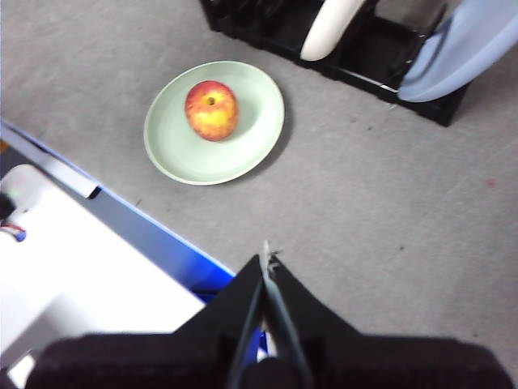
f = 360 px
> Do you know how wide the apple seen at (x=211, y=103) is?
A. 3 inches B. 1 inch
A. 3 inches
> Tell me if the green plate seen at (x=193, y=160) would slide into a 20 inches opening without touching the sides.
A. Yes B. No
A. Yes
> What's the camera depth reading for the apple seen at (x=211, y=103)?
A. 9 inches B. 19 inches
B. 19 inches
> How much distance separates the camera from the green plate seen at (x=193, y=160)?
A. 6 inches B. 11 inches C. 37 inches D. 20 inches
D. 20 inches
